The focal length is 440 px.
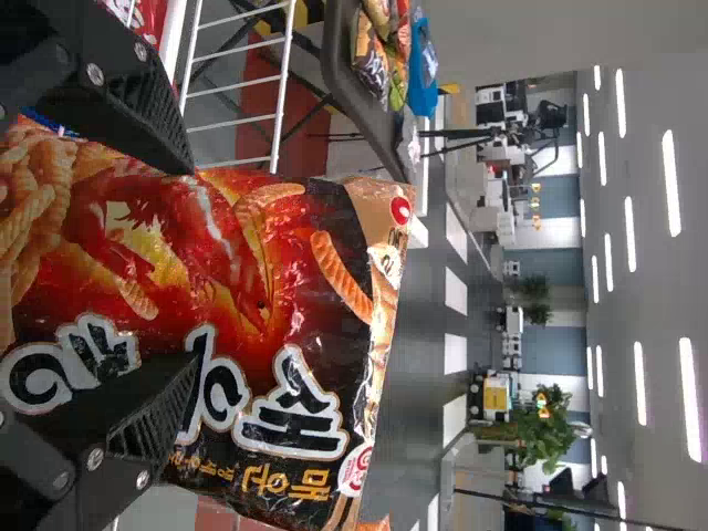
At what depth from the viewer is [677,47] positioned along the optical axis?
1.848 metres

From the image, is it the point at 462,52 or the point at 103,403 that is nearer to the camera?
the point at 103,403

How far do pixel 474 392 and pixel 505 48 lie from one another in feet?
18.583

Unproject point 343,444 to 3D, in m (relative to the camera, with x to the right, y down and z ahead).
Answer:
(-0.005, 0.064, 0.152)

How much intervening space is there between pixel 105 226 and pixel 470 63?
2209mm

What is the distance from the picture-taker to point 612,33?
1.818 metres

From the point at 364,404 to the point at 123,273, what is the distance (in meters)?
0.100

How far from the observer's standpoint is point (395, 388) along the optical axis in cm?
393.7

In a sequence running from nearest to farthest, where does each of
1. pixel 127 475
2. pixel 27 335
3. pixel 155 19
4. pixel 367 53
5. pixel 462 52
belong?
pixel 127 475, pixel 27 335, pixel 155 19, pixel 367 53, pixel 462 52

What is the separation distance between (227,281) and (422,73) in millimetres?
1533

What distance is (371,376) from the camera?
0.165 meters

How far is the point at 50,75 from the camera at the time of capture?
9.0 cm

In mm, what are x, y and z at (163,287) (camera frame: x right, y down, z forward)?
(-72, 9, 159)

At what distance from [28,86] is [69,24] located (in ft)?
0.063

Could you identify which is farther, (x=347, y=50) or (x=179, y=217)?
(x=347, y=50)

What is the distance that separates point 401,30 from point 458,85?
106.8 cm

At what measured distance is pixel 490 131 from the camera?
2.132 meters

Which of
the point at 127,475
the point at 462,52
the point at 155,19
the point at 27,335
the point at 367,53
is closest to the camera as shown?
the point at 127,475

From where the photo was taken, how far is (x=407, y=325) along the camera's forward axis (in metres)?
4.211

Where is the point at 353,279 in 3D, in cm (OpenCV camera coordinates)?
(-0.2, 0.7, 17.2)

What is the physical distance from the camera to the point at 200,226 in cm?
16.2

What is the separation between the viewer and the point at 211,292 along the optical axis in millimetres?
160

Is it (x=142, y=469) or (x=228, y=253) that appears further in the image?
(x=228, y=253)
